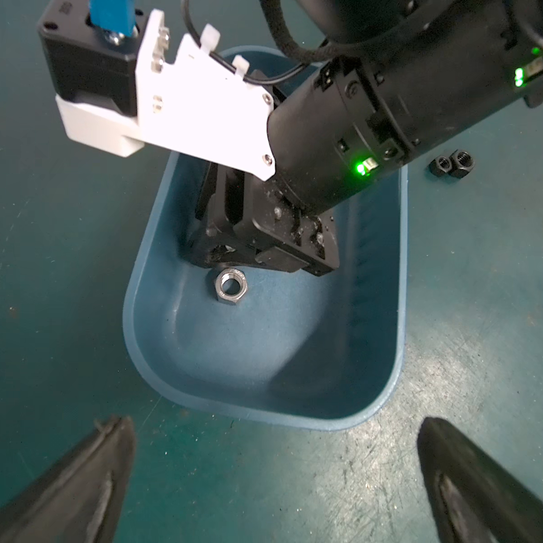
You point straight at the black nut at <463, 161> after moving 0.19m right and 0.03m up.
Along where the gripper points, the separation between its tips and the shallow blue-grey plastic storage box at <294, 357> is 0.11m.
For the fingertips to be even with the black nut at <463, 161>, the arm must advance 0.26m.
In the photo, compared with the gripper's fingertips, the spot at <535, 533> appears lower.
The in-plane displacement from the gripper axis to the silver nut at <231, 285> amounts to 0.03m left and 0.03m down.
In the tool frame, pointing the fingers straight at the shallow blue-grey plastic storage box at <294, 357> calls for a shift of 0.01m right and 0.07m down.
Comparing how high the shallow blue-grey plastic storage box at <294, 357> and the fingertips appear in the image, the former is higher.
